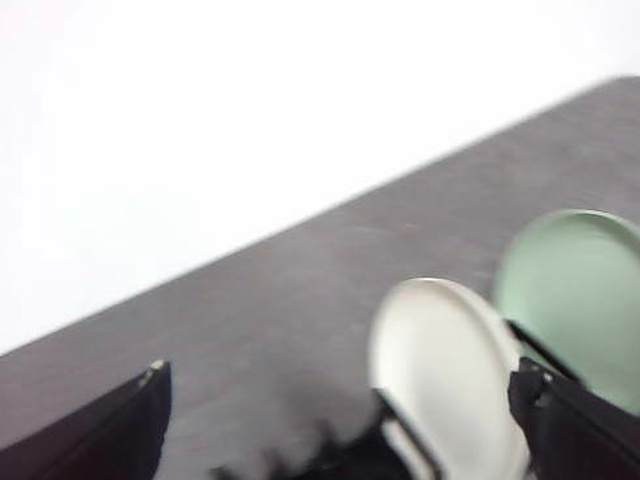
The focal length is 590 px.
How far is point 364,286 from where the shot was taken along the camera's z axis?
78.7 cm

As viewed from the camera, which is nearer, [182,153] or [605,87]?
[182,153]

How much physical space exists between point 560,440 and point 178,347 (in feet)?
2.32

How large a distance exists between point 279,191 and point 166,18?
288mm

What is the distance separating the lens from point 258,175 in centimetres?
86.7

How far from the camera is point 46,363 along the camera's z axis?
79.2cm

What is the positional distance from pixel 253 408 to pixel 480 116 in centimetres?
62.1

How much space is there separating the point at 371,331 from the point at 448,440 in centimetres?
21.1

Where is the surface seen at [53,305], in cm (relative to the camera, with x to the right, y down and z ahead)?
(-36.7, 9.1, 83.0)

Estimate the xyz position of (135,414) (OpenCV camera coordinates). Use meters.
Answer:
(-0.034, 0.032, 0.110)

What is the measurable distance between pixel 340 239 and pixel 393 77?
0.26 m

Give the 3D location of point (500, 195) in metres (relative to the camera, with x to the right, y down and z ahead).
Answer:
(0.272, -0.068, 0.881)

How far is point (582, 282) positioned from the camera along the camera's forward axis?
568 mm

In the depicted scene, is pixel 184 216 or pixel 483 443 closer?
pixel 483 443

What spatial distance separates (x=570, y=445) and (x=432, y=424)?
18.50 inches

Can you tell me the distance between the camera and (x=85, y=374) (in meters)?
0.76

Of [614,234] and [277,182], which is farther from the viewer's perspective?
[277,182]

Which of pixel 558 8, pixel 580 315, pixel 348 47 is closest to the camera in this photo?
pixel 580 315

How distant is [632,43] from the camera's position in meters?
1.06

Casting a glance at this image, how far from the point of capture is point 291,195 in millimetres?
909

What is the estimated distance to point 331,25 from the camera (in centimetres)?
80.2

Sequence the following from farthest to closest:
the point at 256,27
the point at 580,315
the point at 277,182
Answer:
the point at 277,182 > the point at 256,27 > the point at 580,315

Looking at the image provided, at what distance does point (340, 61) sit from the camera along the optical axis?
834 mm
